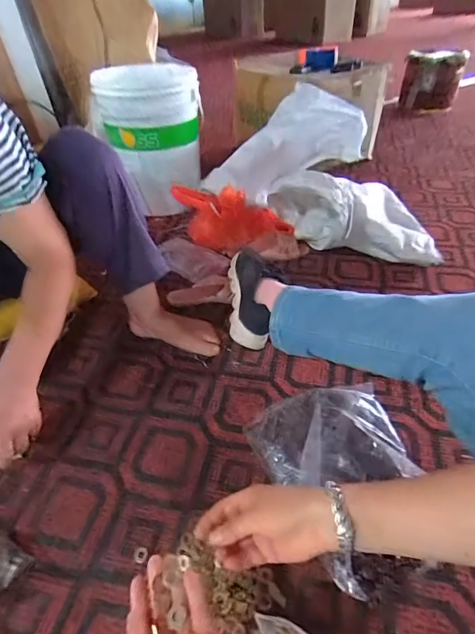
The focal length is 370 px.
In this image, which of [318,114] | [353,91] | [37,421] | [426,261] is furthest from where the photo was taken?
[353,91]

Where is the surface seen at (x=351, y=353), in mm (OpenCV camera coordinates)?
(172, 56, 551)

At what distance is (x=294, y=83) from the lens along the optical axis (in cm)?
120.5

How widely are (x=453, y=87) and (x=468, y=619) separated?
2.248 m

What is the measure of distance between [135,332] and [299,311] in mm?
342

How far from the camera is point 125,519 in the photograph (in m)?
0.506

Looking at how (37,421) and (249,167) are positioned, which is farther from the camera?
(249,167)

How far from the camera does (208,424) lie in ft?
1.997

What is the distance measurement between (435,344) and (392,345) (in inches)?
2.16

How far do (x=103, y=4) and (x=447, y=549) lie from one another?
63.65 inches

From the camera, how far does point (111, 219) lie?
567 mm

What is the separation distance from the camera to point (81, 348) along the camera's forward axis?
757 mm

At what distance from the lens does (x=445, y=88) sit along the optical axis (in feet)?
6.061

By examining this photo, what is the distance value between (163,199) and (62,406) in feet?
2.586

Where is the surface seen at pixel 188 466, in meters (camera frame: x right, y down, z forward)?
(-0.075, 0.228, 0.557)

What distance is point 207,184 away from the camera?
1244 mm

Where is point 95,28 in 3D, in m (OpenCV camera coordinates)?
(-0.488, -0.991, 1.257)

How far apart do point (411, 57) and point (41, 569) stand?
7.863 feet

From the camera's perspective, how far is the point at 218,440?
58.5 centimetres

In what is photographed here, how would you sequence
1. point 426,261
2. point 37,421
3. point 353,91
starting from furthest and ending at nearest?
point 353,91, point 426,261, point 37,421

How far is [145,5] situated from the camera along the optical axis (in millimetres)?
1137

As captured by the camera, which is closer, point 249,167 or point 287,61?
point 249,167

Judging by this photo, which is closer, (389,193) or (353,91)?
(389,193)
